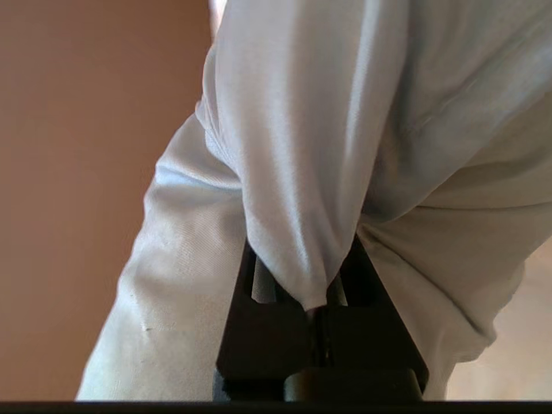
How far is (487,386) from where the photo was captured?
1.125 ft

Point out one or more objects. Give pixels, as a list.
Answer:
- pillow (337,144)

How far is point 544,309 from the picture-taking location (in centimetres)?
31.2

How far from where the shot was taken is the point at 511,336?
0.330 m

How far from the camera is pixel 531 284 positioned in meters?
0.320
